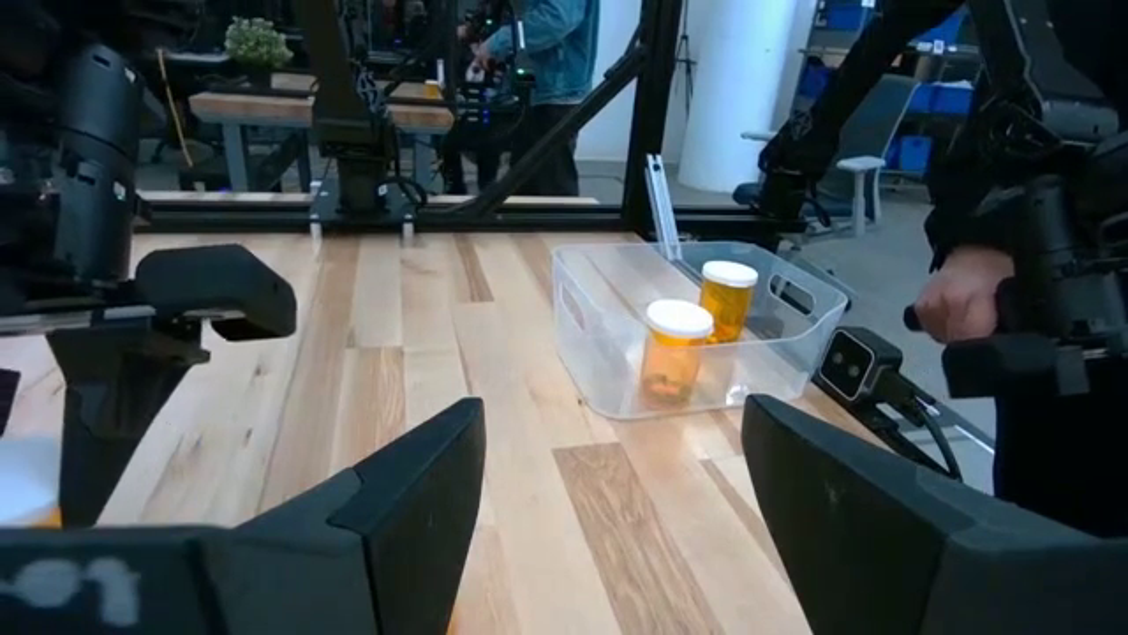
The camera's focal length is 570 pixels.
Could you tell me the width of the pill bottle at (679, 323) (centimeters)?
3.7 centimeters
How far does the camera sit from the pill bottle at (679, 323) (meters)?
0.386 meters
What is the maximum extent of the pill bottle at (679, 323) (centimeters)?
7.5 centimeters
